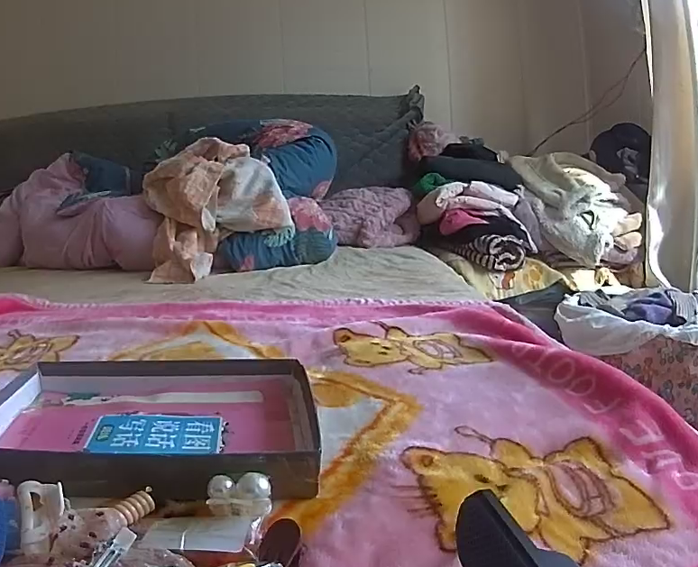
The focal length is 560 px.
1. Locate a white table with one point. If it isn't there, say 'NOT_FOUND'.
NOT_FOUND
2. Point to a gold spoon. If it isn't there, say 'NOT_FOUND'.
NOT_FOUND
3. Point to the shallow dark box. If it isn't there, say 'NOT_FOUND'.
(138, 464)
